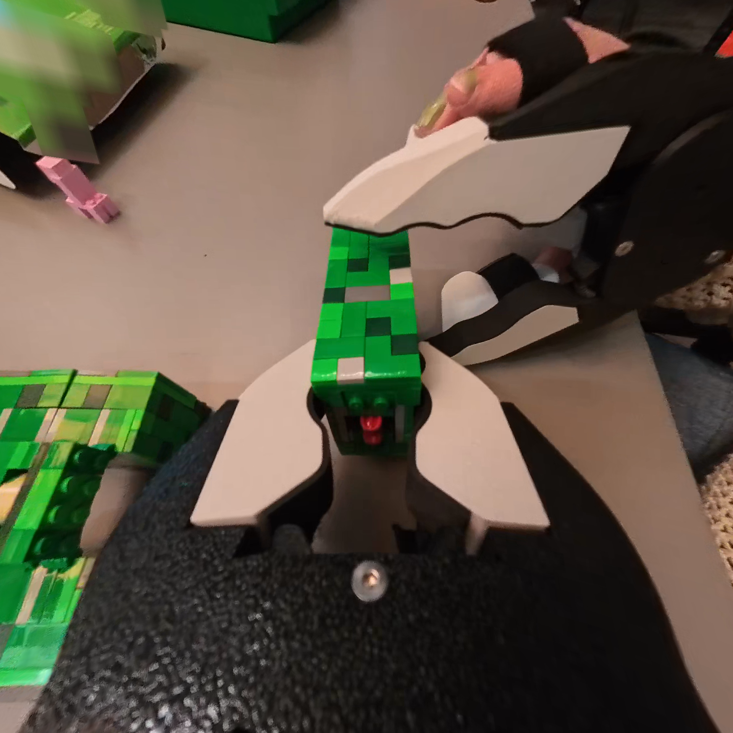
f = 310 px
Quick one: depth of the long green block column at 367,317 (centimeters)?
10.1 centimeters.
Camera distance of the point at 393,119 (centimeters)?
30.1 centimeters.
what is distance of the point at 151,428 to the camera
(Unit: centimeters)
12.1 centimeters.
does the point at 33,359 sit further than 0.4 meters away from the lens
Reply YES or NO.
NO.
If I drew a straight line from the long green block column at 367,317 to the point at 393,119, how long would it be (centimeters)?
30.3 centimeters.
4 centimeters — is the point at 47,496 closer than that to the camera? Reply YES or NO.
NO.
